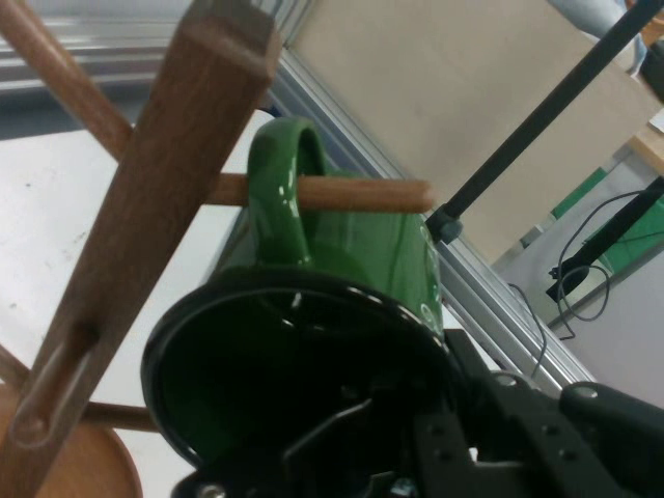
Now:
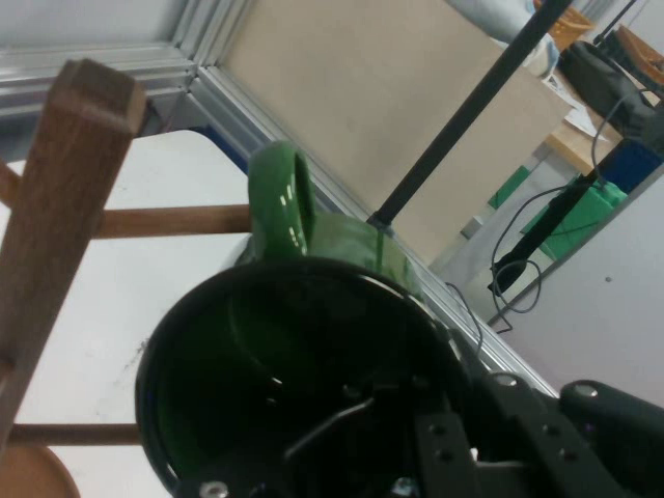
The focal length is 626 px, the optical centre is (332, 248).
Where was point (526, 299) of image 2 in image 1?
[591, 306]
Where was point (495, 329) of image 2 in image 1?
[558, 335]
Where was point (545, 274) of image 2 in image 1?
[612, 281]
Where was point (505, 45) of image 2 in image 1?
[596, 39]
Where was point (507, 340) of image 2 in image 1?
[571, 348]
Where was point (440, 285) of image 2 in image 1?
[503, 286]
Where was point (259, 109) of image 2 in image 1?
[326, 93]
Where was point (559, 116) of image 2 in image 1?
[647, 116]
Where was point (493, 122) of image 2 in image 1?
[575, 117]
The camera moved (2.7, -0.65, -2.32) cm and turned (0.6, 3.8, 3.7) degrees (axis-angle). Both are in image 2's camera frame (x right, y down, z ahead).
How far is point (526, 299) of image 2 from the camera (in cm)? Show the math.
Same point in image 1: (591, 306)
Lens distortion: small
With the camera's turn undone = (591, 306) rotated by (-0.6, -3.8, -3.7) degrees = (547, 296)
Shift in x = 547 − 526 = 21 px
Pixels from centre = 547 − 332 = 215 px
Depth = (focal length × move right − pixels from centre × move ahead) ÷ shift = (626 × 2.7 − 215 × (-2.32)) ÷ 21 = (1690.2 − (-498.8)) ÷ 21 = 2189 ÷ 21 = 104.2 cm
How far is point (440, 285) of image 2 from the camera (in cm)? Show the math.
Same point in image 1: (503, 286)
Lens distortion: small
With the camera's turn undone = (503, 286) rotated by (-0.6, -3.8, -3.7) degrees = (461, 282)
Shift in x = 461 − 440 = 21 px
Pixels from centre = 461 − 332 = 129 px
Depth = (focal length × move right − pixels from centre × move ahead) ÷ shift = (626 × 2.7 − 129 × (-2.32)) ÷ 21 = (1690.2 − (-299.28)) ÷ 21 = 1989.48 ÷ 21 = 94.7 cm
